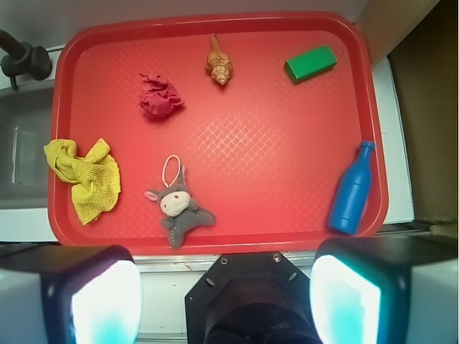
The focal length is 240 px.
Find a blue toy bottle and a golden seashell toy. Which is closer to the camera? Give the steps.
Blue toy bottle: pixel (352, 190), depth ≈ 25.8 cm
Golden seashell toy: pixel (219, 63), depth ≈ 29.0 cm
Depths: 25.8 < 29.0
Closer to the camera: blue toy bottle
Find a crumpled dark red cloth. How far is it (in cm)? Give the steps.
Pixel: (158, 96)
Edge pixels: (139, 96), (180, 98)
Span in the image = sqrt((180 - 139)^2 + (98 - 96)^2) = 41 px
Actual span ≈ 4.8 cm
Depth = focal length * actual span / span in the image = 240 * 4.8 / 41 = 28.1 cm
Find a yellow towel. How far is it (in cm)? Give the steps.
Pixel: (83, 176)
Edge pixels: (70, 140), (110, 210)
Span in the image = sqrt((110 - 70)^2 + (210 - 140)^2) = 81 px
Actual span ≈ 9.9 cm
Depth = focal length * actual span / span in the image = 240 * 9.9 / 81 = 29.3 cm
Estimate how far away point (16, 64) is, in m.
0.279
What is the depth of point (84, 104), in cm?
30.7
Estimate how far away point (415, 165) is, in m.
0.277
